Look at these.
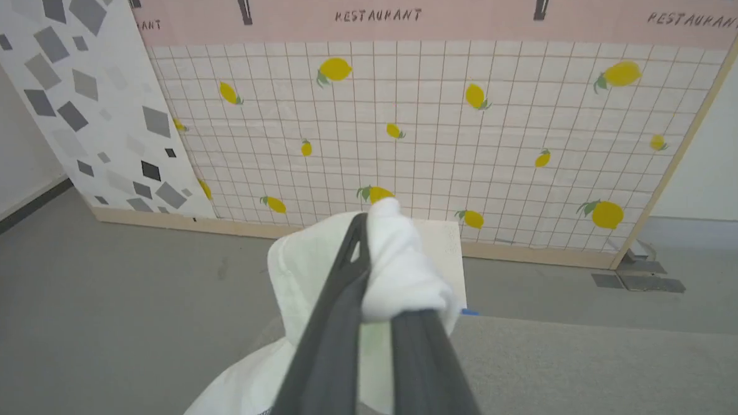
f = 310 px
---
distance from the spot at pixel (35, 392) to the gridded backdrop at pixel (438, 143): 1145 mm.
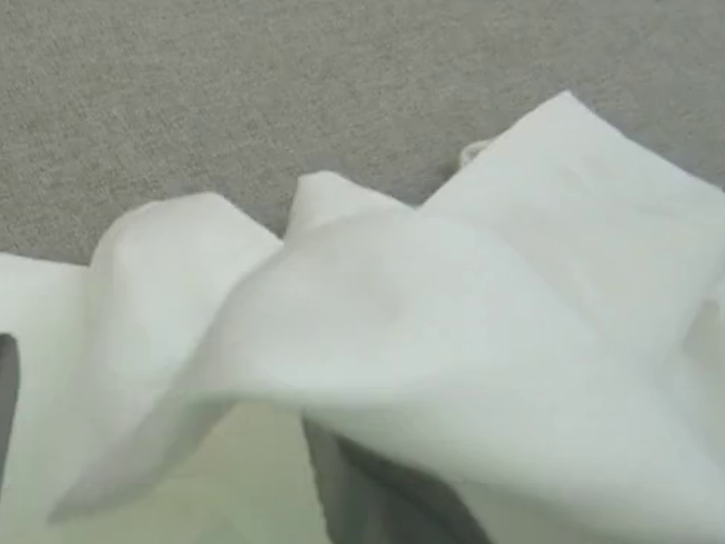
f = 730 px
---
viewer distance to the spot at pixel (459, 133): 245 mm.
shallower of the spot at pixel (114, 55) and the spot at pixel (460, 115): The spot at pixel (114, 55).
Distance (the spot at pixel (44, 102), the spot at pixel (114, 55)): 29 mm.
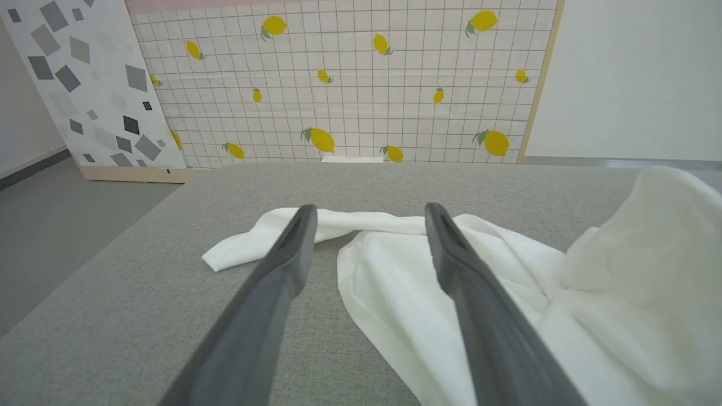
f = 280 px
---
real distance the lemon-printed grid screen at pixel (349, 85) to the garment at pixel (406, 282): 767 mm.
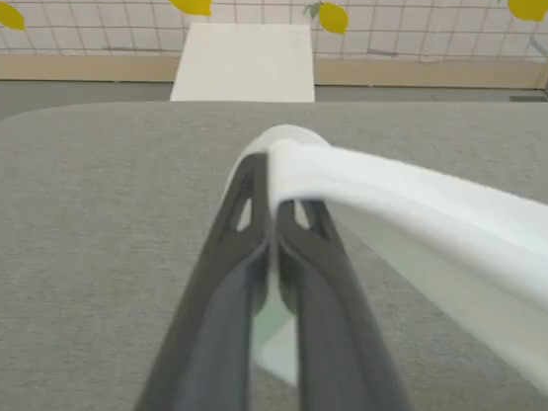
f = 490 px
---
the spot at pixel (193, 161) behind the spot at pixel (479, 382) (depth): 95 mm.
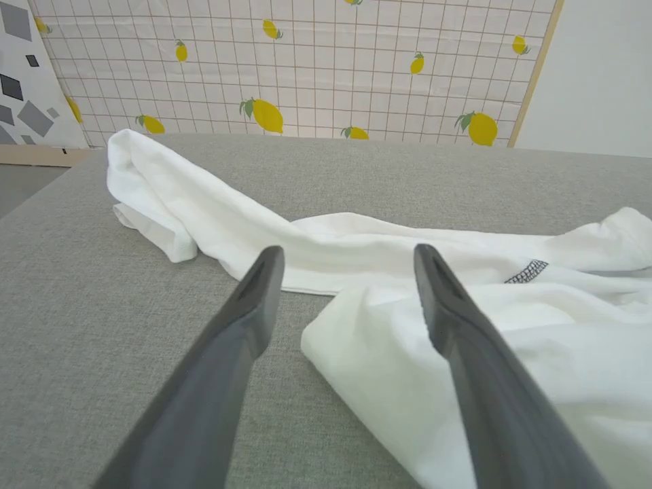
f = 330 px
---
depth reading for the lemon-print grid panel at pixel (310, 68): 823 mm.
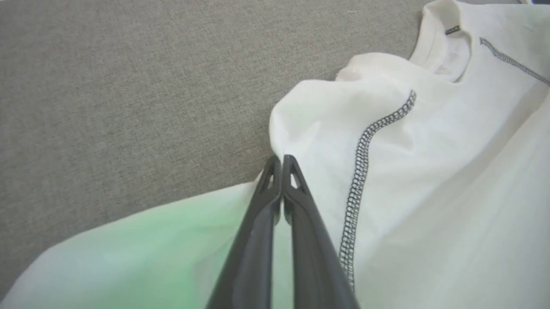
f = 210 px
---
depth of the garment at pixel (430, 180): 152 mm.
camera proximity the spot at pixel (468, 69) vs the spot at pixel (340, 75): The spot at pixel (340, 75).
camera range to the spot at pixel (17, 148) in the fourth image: 368 mm.
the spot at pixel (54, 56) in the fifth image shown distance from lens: 853 mm.
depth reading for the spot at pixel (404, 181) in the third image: 395 mm.
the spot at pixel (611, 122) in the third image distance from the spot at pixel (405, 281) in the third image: 1222 mm.
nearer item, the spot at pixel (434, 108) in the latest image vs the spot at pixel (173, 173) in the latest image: The spot at pixel (173, 173) in the latest image.
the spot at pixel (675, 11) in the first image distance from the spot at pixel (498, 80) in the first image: 321 mm.
